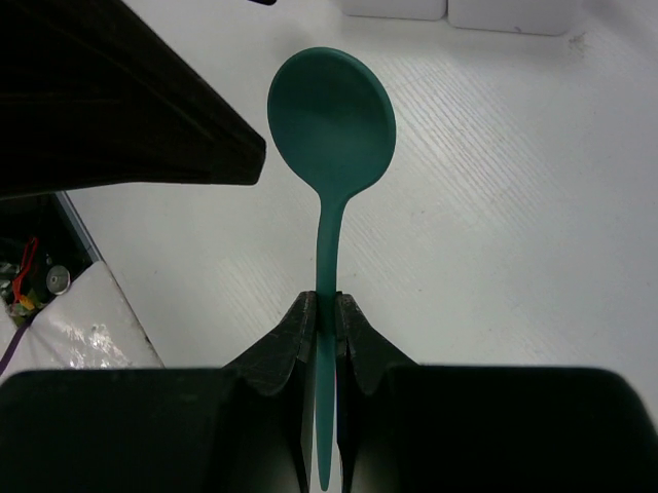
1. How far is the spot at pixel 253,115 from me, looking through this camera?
37.2 centimetres
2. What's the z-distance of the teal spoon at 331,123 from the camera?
12.0 centimetres
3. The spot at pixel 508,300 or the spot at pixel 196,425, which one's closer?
The spot at pixel 196,425
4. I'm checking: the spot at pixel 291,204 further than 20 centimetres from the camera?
Yes
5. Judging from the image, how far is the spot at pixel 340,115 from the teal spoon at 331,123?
0.4 centimetres
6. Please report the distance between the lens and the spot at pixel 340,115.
11.8 centimetres
